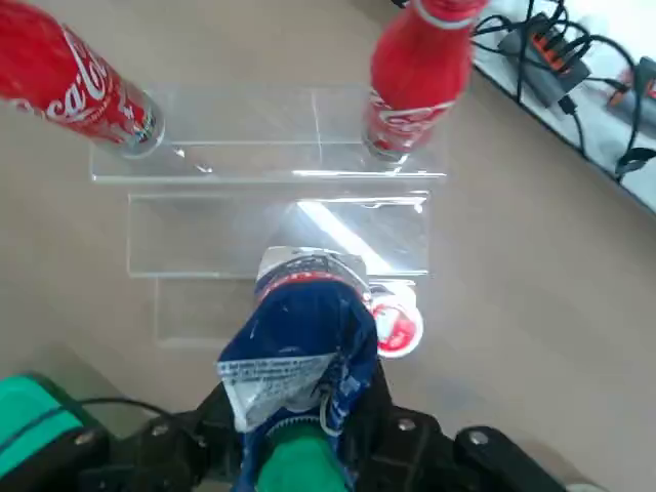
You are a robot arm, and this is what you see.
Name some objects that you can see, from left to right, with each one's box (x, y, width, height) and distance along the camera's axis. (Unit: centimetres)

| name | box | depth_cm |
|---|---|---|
| red coca-cola bottle | [0, 0, 164, 158] | 19.8 |
| clear acrylic stand | [90, 85, 356, 98] | 31.5 |
| red coca-cola bottle | [364, 0, 123, 163] | 17.7 |
| red and white can | [370, 281, 53, 77] | 35.0 |

